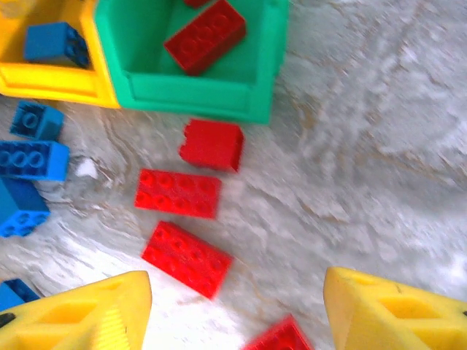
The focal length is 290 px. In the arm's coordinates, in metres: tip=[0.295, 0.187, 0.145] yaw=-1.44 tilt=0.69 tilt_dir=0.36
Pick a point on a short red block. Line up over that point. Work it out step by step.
Short red block: at (212, 144)
Going straight down, the gripper lands at: (269, 258)
Gap right in the picture ≈ -0.035 m
Gap up in the picture ≈ 0.082 m
Picture right, in the arm's axes = (cos(yaw), sin(yaw)) = (cos(-1.44), sin(-1.44)) = (0.130, -0.991)
Picture up, in the arm's axes = (-sin(yaw), cos(yaw)) = (0.991, 0.130)
Move = gap right * picture right + gap up * picture up = -0.035 * (0.130, -0.991) + 0.082 * (0.991, 0.130) = (0.077, 0.045) m
New position = tip + move = (0.295, 0.187) + (0.077, 0.045) = (0.372, 0.232) m
Length of the move = sqrt(0.077^2 + 0.045^2) = 0.089 m
Lined up already (within 0.02 m)? 0.089 >= 0.02, so no
